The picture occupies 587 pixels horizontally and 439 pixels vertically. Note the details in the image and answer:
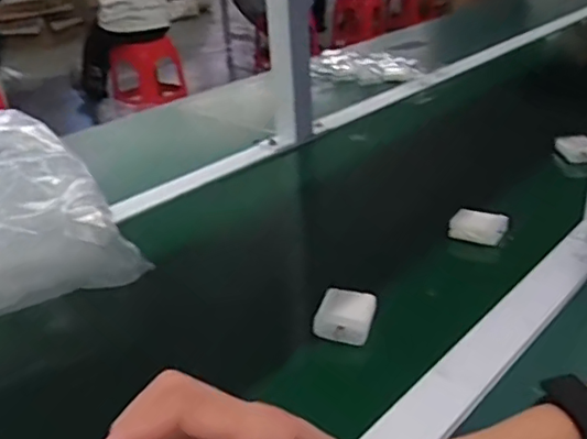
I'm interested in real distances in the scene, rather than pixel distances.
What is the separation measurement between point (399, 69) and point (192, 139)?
0.43m

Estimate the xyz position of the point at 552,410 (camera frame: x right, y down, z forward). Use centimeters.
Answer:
(14.4, 10.6, 35.3)

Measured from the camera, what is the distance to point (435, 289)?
570 millimetres

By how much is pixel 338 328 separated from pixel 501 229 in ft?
0.77

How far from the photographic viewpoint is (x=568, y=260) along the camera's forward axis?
0.59 m

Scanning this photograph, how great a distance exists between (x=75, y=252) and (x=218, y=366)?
0.20 meters

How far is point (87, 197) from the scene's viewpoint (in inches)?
25.12

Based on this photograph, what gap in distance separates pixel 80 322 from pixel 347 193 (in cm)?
41.9

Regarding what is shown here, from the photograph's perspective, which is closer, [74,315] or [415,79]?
[74,315]

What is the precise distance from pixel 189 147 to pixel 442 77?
534 mm

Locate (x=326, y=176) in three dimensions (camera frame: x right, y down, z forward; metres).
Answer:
(0.047, -0.061, 0.897)

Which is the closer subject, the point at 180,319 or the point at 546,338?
the point at 546,338

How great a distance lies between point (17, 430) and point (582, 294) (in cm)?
56.5

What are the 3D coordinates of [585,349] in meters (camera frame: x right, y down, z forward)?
(0.240, 0.107, 0.523)

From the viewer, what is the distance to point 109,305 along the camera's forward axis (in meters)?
0.65

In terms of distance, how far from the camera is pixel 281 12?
2.658 ft

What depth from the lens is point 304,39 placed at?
0.84m

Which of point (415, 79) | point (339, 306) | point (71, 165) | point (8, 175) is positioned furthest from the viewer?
point (415, 79)

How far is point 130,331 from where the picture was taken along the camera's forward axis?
659mm

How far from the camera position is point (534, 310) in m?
0.60

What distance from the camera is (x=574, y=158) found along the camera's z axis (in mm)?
806

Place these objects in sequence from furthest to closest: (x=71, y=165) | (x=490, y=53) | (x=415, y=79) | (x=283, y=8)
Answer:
(x=490, y=53) > (x=415, y=79) > (x=283, y=8) > (x=71, y=165)

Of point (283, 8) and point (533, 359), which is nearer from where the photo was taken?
point (533, 359)
